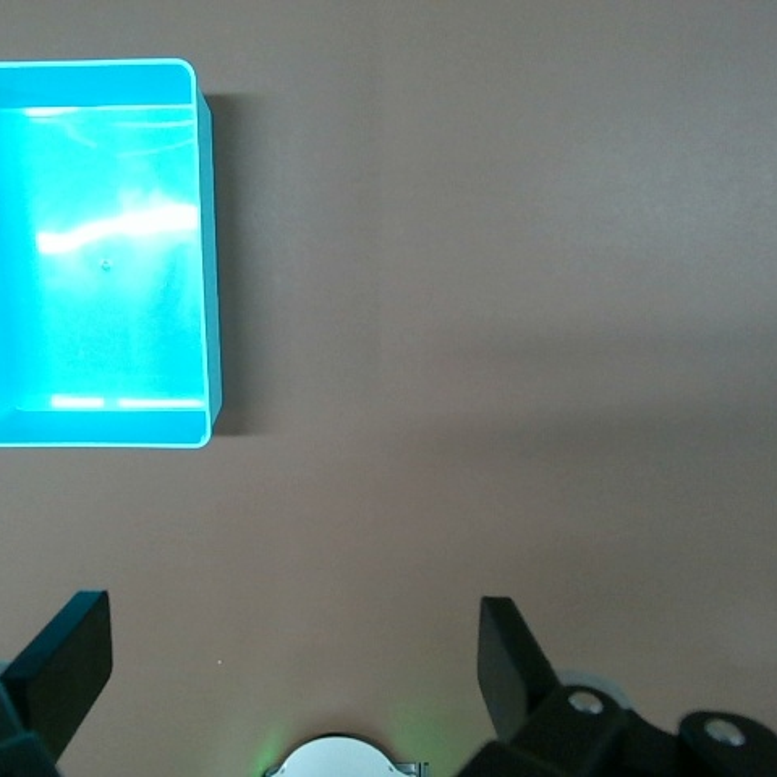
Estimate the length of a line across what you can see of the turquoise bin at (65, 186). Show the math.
True size ≈ 32.1 cm
Edges: (54, 61), (68, 443)
Size in pixels = √((68 − 54)² + (443 − 61)²) = 382 px
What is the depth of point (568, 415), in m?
0.64
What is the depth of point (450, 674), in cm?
70.4
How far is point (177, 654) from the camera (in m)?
0.71
